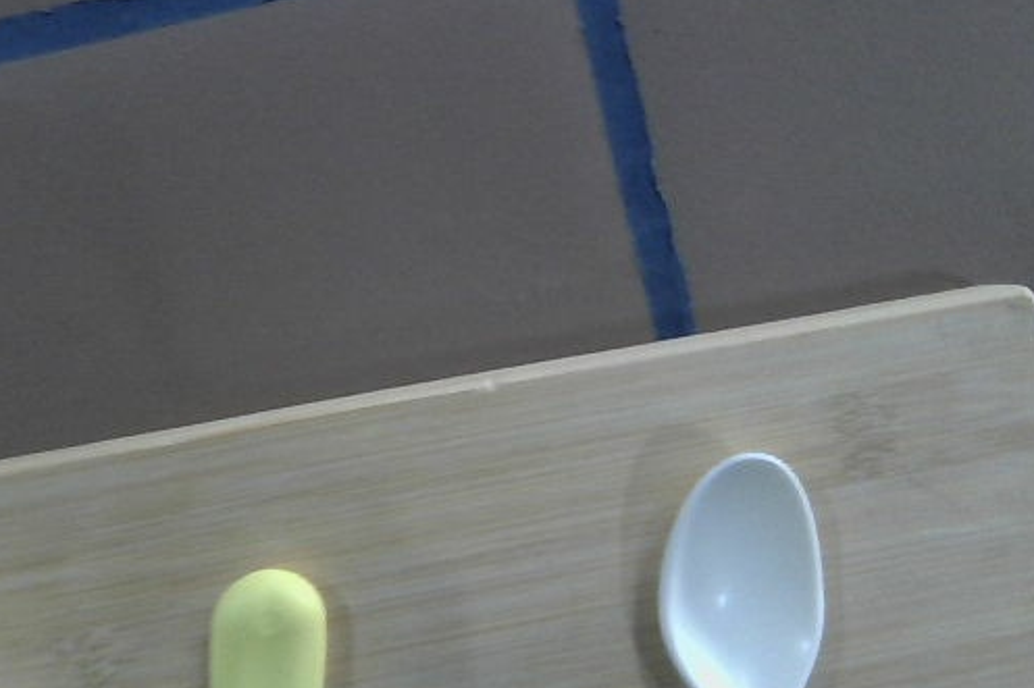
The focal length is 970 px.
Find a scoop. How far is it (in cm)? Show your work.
Position in the image: (741, 568)
Edge pixels: (662, 629), (820, 629)
Size in pixels = 820 − 662 = 158 px
Physical size ≈ 3.2 cm
Distance = focal length × physical size ÷ size in pixels = 970 × 3.2 ÷ 158 = 19.6 cm
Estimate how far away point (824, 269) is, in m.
0.20
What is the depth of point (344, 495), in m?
0.19
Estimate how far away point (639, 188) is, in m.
0.20
